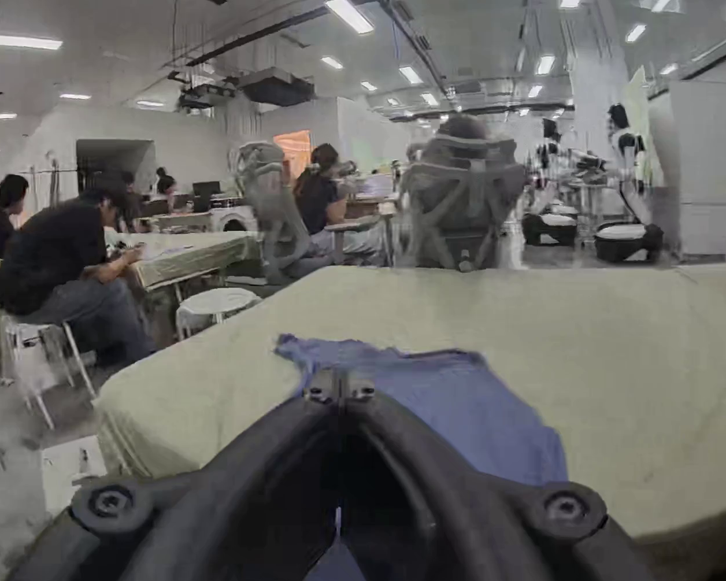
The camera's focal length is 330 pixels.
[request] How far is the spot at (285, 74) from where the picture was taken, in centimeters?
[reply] 567.9cm.
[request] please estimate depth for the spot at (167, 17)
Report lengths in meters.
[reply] 4.090m.
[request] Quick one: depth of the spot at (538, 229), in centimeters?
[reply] 359.6cm.
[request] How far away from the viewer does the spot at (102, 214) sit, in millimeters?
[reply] 1175mm.
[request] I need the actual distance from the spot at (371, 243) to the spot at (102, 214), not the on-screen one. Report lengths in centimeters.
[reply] 151.9cm.
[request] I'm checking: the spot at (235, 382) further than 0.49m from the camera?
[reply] Yep.
